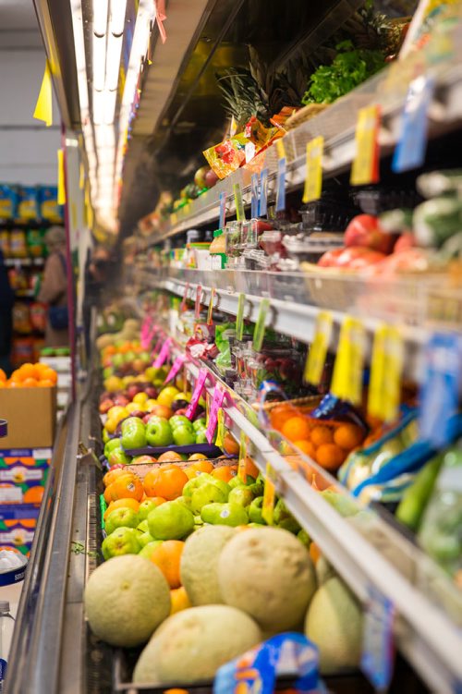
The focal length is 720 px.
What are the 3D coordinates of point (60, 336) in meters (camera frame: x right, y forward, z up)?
(-2.15, 9.16, 0.13)

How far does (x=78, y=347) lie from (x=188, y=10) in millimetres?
3346

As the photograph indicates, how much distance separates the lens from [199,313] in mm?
3381

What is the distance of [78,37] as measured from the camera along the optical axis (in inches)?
120

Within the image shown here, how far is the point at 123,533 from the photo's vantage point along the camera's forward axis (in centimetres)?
212

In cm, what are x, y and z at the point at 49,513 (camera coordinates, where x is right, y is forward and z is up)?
(-66, 263, -60)

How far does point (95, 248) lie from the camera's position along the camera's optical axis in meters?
6.43

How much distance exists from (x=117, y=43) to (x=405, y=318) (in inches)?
99.3

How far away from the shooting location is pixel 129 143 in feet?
16.8

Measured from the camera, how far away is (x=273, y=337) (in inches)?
100

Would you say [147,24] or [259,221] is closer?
[259,221]

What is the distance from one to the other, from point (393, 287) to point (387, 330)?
0.07m

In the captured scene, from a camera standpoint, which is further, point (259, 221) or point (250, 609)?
point (259, 221)

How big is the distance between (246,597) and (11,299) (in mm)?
7699

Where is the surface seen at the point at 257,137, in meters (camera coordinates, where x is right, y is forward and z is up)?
(0.09, 2.52, 0.73)

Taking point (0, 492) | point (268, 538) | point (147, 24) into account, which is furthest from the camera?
point (0, 492)

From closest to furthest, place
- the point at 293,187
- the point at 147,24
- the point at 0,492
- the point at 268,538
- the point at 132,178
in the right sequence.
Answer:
the point at 268,538, the point at 293,187, the point at 147,24, the point at 0,492, the point at 132,178

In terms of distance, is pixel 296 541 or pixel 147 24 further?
pixel 147 24

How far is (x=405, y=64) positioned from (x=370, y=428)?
2.87 feet

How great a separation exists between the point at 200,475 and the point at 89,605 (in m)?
0.81

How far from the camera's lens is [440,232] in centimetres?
105

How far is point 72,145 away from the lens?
5176 millimetres

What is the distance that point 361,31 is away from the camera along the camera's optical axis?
2311 millimetres
